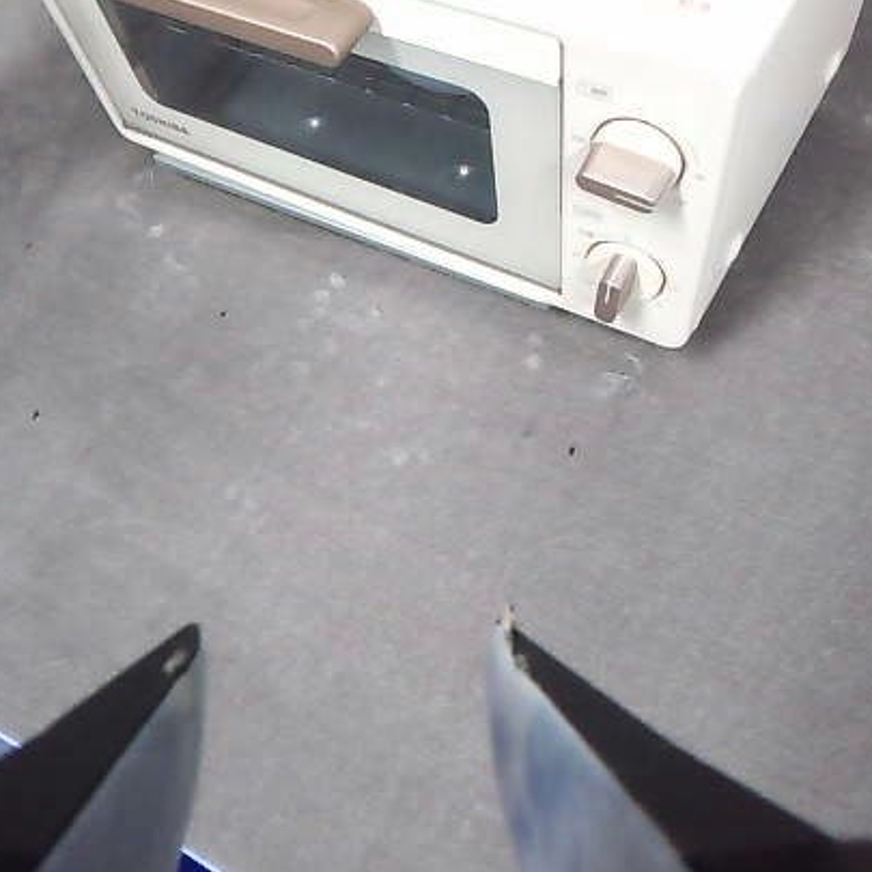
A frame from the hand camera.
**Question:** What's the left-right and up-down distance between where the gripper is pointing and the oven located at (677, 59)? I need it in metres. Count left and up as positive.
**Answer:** (-0.109, 0.080)

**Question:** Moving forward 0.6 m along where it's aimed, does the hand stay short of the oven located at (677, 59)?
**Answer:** no

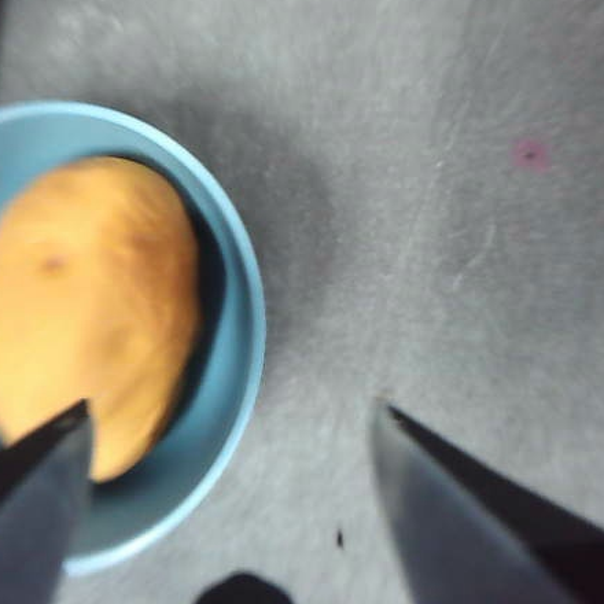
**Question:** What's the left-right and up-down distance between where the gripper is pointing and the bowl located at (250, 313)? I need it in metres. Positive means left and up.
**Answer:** (-0.005, 0.009)

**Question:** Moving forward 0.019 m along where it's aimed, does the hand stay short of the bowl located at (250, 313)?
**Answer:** yes

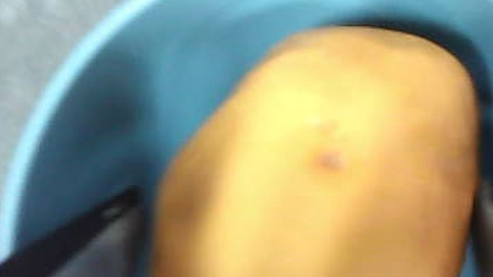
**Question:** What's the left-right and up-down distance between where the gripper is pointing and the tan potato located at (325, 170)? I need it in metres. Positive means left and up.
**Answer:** (-0.003, 0.022)

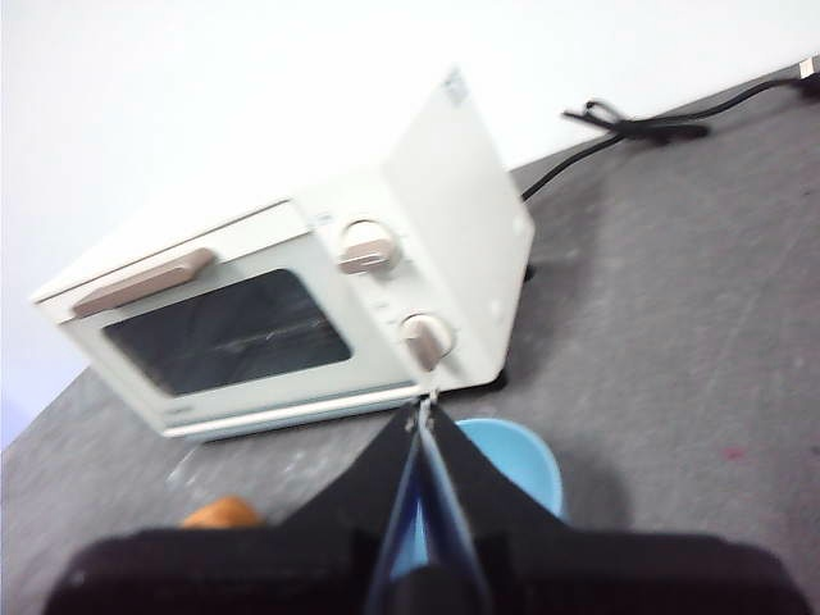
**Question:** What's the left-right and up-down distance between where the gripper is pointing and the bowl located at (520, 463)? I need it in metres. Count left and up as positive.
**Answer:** (-0.055, -0.122)

